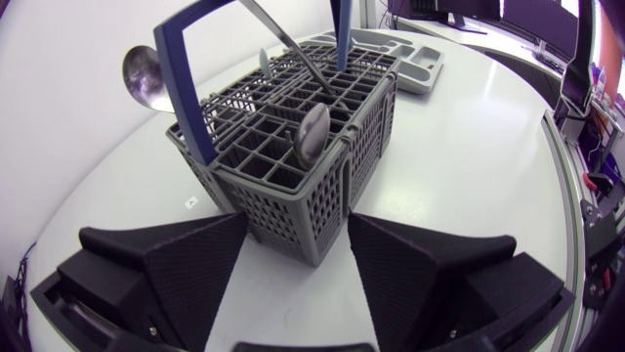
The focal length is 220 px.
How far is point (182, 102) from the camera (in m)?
0.10
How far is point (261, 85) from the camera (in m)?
0.20
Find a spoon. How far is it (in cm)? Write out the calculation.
Pixel: (312, 132)
Endpoints: (300, 162), (325, 104)
Size in the image = √((325 - 300)² + (162 - 104)²) = 63 px
Real size ≈ 3.3 cm
Depth = focal length · real size / size in the image = 220 · 3.3 / 63 = 11.5 cm
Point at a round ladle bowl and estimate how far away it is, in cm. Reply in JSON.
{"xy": [145, 72], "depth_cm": 12.9}
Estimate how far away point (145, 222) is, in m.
0.25
